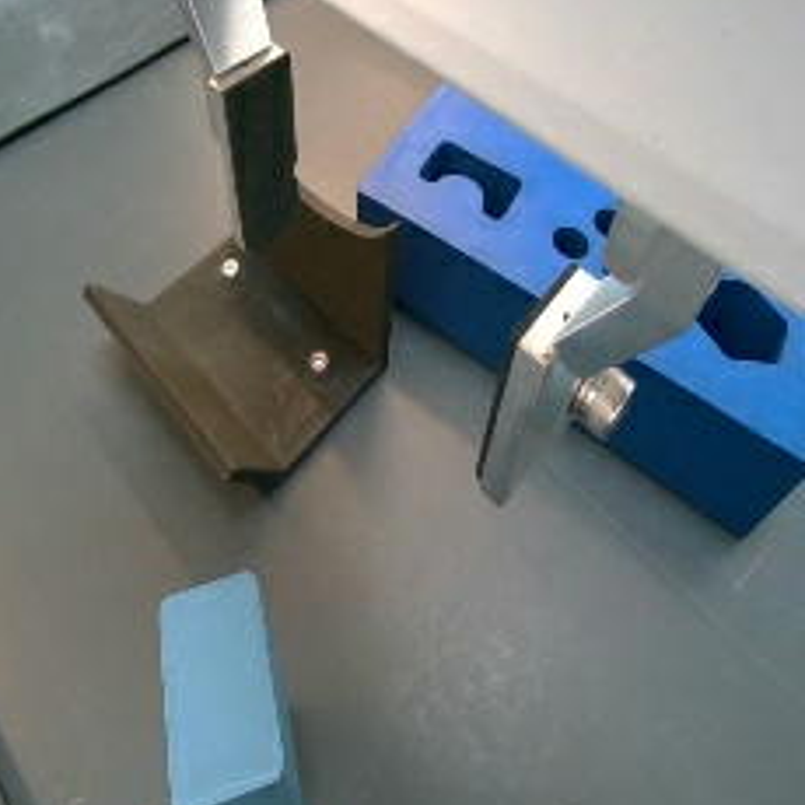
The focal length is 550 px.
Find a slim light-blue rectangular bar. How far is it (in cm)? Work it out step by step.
Location: (232, 757)
Edge pixels: (170, 729), (284, 710)
Apparent span = sqrt((284 - 170)^2 + (729 - 710)^2) = 116 px
Real span: about 2.7 cm
Distance from the camera = focal length * real span / apparent span = 550 * 2.7 / 116 = 12.8 cm
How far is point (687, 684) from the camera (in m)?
0.232
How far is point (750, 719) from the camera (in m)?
0.226
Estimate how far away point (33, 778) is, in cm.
21.6
